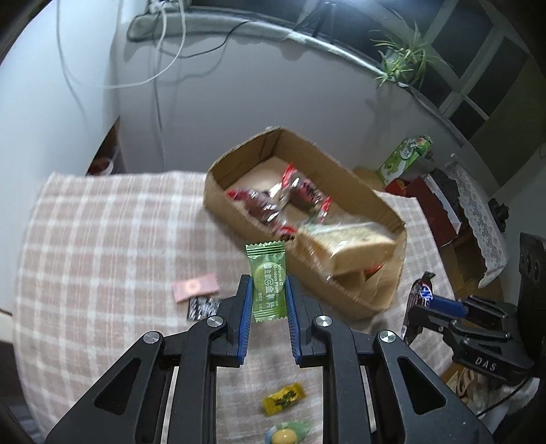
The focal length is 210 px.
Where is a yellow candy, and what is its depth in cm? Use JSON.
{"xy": [284, 398], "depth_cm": 16.5}
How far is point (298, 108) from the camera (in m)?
0.601
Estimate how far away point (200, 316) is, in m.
0.194
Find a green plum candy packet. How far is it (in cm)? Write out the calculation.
Pixel: (266, 279)
Opposite edges: (265, 242), (272, 320)
Apparent span = sqrt((272 - 265)^2 + (320 - 242)^2) = 78 px
True span ≈ 4.7 cm
Distance from the camera = focal length * true span / apparent span = 210 * 4.7 / 78 = 12.7 cm
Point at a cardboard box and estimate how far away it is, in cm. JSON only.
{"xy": [344, 170], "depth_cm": 29.7}
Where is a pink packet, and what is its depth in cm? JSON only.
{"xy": [194, 286], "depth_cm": 20.5}
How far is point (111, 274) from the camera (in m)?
0.184
